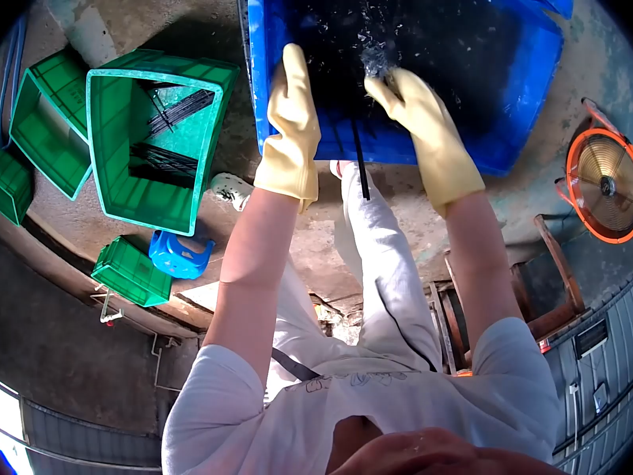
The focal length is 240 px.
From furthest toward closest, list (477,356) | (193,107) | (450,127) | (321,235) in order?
(321,235) → (193,107) → (450,127) → (477,356)

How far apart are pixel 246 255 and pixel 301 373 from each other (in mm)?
197

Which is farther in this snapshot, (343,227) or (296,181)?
(343,227)

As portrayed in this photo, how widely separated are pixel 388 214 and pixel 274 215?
360 mm

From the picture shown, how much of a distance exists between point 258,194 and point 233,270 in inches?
3.75

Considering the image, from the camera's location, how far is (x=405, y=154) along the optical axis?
0.352 metres

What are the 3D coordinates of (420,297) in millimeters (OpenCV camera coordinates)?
(209, 120, 447)

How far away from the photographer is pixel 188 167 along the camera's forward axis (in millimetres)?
745

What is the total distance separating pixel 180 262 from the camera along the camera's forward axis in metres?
1.074

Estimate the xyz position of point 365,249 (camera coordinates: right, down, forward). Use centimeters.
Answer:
(11.2, 2.8, 55.1)

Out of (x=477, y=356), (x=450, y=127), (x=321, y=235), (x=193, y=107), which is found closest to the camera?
(x=477, y=356)

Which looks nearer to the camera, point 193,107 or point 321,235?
point 193,107

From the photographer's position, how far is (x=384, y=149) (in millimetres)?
358

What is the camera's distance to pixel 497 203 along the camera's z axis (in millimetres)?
971

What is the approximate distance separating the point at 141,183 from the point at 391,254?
86.7 centimetres

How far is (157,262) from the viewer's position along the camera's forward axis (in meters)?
1.042

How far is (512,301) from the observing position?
20.5cm

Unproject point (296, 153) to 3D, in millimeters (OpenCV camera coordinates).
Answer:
(-23, -98, 272)

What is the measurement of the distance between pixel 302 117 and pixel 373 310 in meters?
0.398

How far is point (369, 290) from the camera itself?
515mm

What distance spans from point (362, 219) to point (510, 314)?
422 mm

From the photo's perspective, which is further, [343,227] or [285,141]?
[343,227]

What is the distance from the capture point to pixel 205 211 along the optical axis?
1.042 meters
